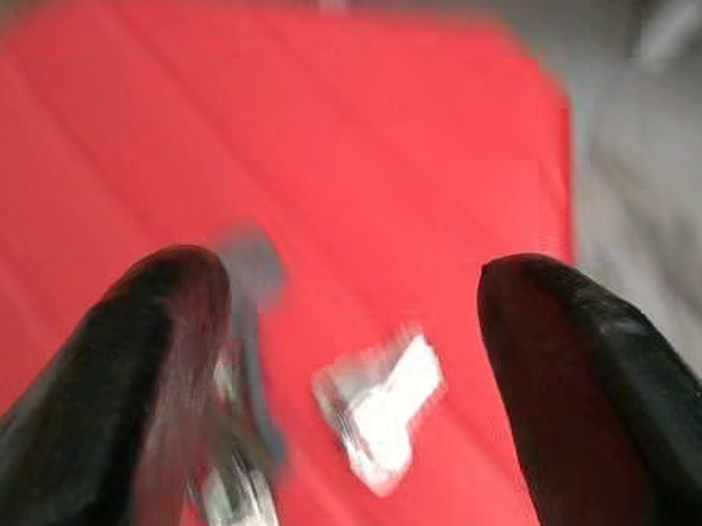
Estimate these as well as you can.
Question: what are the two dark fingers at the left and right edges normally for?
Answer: They're normally used to grip and hold objects.

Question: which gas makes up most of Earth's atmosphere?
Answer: Nitrogen

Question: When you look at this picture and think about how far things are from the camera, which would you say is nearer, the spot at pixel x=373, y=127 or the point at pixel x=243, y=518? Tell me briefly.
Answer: The point at pixel x=243, y=518 is closest.

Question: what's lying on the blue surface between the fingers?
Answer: The surface is red, not blue.

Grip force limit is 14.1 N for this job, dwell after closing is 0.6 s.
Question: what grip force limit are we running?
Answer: The grip force limit is 14.1 N.

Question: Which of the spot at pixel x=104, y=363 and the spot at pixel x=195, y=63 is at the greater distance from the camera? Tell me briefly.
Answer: That would be the spot at pixel x=195, y=63.

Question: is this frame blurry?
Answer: Yes, the whole frame looks blurry.

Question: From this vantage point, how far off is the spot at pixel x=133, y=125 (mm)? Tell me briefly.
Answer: 268mm from the camera.

